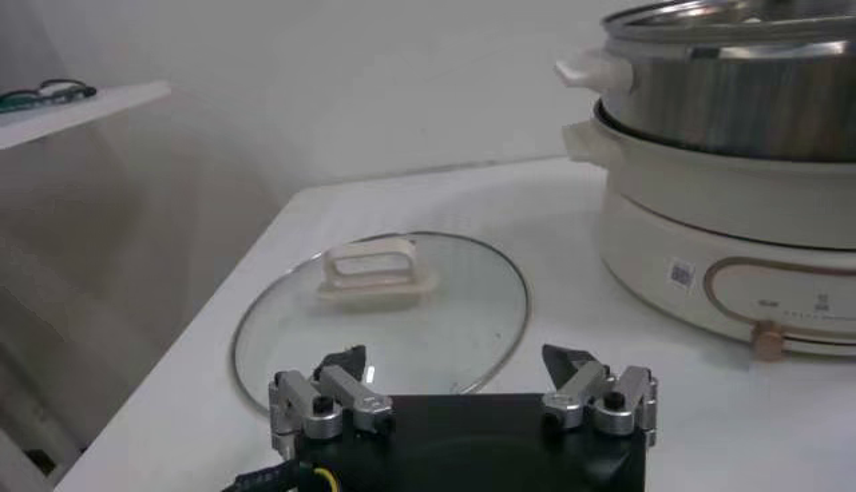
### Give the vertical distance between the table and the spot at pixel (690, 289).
~0.044 metres

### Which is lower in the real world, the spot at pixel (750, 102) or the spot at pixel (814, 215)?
the spot at pixel (814, 215)

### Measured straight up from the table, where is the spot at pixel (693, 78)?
~0.192 metres

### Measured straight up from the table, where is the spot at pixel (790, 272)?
~0.078 metres

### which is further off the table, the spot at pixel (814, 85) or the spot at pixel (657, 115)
the spot at pixel (814, 85)

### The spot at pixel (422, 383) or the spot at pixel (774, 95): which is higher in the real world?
the spot at pixel (774, 95)

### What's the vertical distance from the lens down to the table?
~0.260 metres

